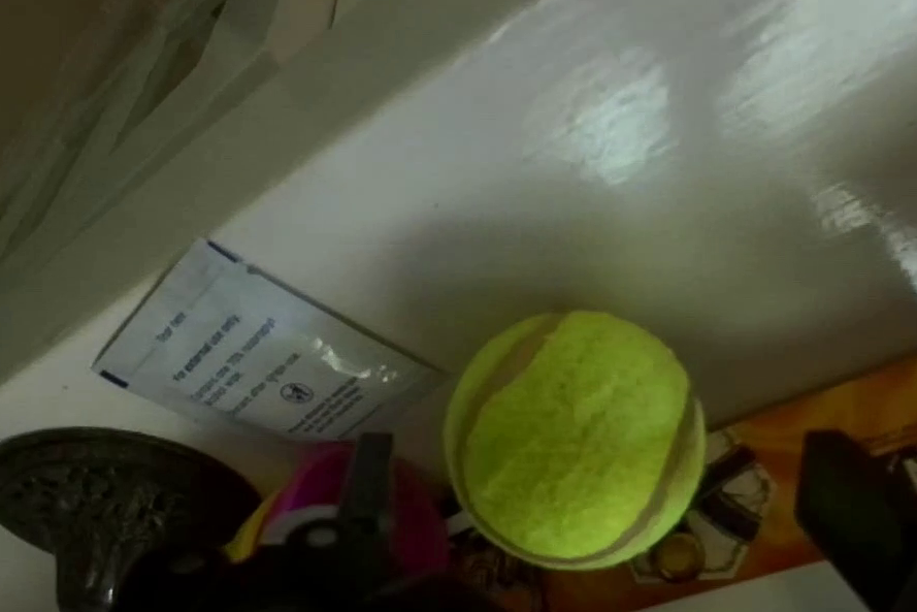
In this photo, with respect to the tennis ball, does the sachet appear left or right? left
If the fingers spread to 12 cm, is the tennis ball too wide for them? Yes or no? no
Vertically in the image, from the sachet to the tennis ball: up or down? down
